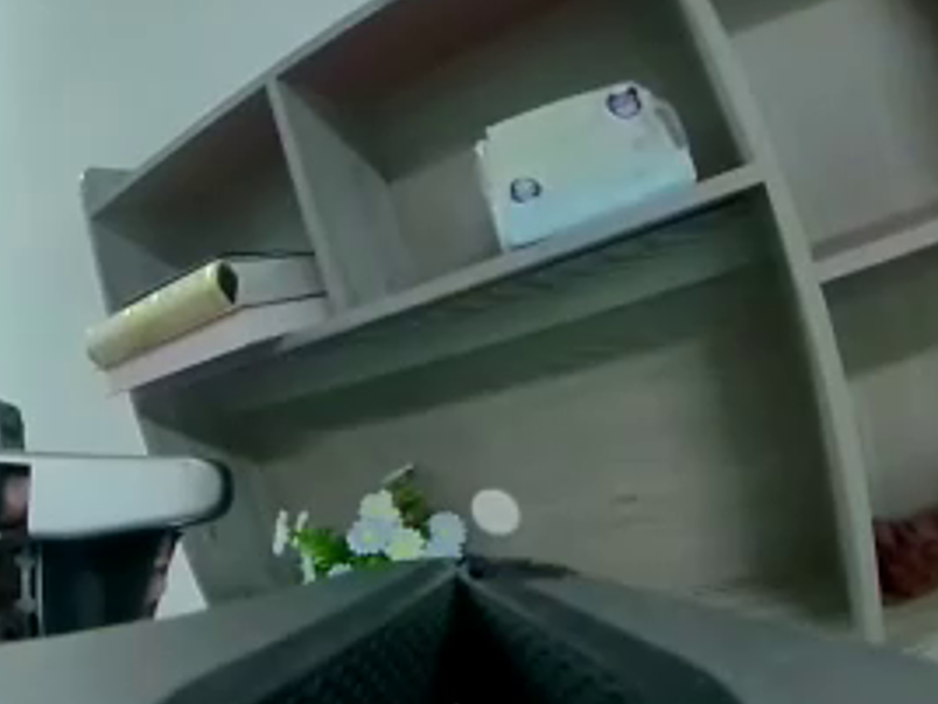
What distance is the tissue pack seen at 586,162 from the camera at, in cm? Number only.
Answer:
34.7
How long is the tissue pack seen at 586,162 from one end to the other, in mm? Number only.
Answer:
140
